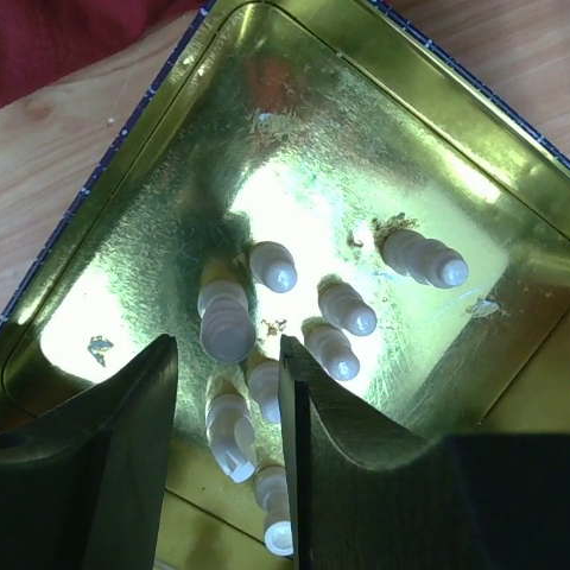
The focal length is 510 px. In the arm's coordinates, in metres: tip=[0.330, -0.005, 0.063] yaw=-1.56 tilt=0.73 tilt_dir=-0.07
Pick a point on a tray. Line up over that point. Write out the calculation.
Tray: pixel (314, 135)
Where the gripper would land: (227, 347)
Gap right in the image: about 0.032 m
Gap up in the image: about 0.066 m
Image right, in the arm's axes = (cos(yaw), sin(yaw)) = (cos(-1.56), sin(-1.56)) = (0.011, -1.000)
Image up, in the arm's axes = (-sin(yaw), cos(yaw)) = (1.000, 0.011)
Move = gap right * image right + gap up * image up = 0.032 * (0.011, -1.000) + 0.066 * (1.000, 0.011) = (0.066, -0.031) m
New position = tip + move = (0.330, -0.005) + (0.066, -0.031) = (0.396, -0.036) m
Distance to move = sqrt(0.066^2 + (-0.031)^2) = 0.073 m
Lined up to begin with (within 0.02 m)? 0.073 >= 0.02, so no
